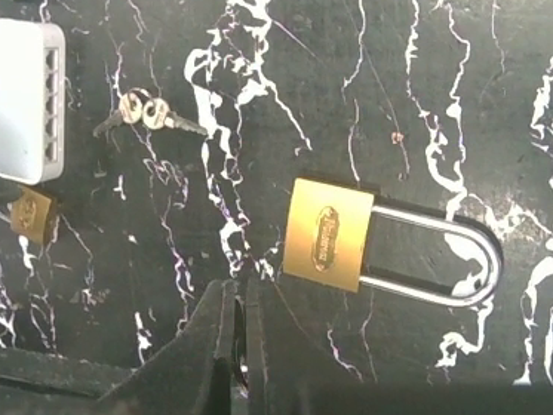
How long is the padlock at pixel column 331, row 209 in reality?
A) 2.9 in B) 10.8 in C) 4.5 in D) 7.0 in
C) 4.5 in
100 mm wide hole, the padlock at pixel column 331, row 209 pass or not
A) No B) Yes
B) Yes
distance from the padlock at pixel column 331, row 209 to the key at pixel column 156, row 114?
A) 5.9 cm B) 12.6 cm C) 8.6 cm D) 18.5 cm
B) 12.6 cm
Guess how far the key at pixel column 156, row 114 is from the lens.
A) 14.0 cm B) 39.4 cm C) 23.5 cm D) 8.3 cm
B) 39.4 cm
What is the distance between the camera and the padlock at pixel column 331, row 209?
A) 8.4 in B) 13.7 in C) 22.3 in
B) 13.7 in
